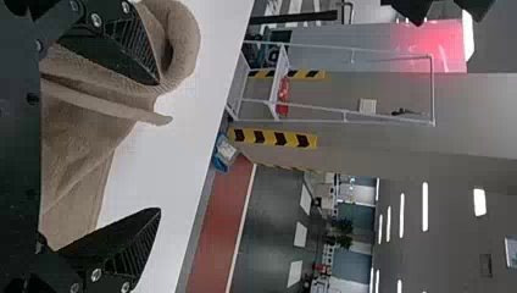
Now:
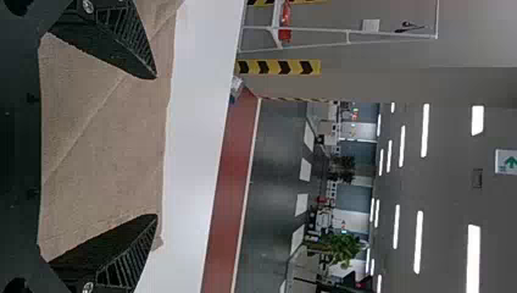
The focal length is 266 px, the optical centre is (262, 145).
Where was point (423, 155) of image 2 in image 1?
[424, 229]
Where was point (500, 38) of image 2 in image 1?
[497, 130]
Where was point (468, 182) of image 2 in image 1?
[476, 268]
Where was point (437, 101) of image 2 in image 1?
[435, 180]
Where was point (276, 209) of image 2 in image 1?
[265, 281]
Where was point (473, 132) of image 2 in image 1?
[477, 212]
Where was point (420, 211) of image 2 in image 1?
[424, 291]
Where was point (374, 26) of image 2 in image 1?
[371, 107]
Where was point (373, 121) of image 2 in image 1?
[372, 184]
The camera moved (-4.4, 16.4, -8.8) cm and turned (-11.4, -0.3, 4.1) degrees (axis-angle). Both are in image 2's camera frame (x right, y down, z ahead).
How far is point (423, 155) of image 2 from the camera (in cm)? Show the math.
Match in image 1: (424, 229)
Lens distortion: small
Without the rotation = (424, 229) rotated by (11.4, 0.3, -4.1) degrees = (423, 163)
Parallax in y = 163 - 155 = 8 px, too small to triangulate
Depth by eye: about 574.5 cm
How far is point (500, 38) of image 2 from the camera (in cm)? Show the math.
Match in image 1: (497, 130)
Lens distortion: small
Without the rotation = (497, 130) rotated by (11.4, 0.3, -4.1) degrees = (505, 58)
Parallax in y = 58 - 38 = 20 px
Pixels from centre = 58 - 145 = -87 px
Depth = (focal length * move down - pixels from centre * move ahead) / parallax = (266 * 16.4 - (-87) * (-8.8)) / 20 = (4362.4 - 765.6) / 20 = 3596.8 / 20 = 179.8 cm
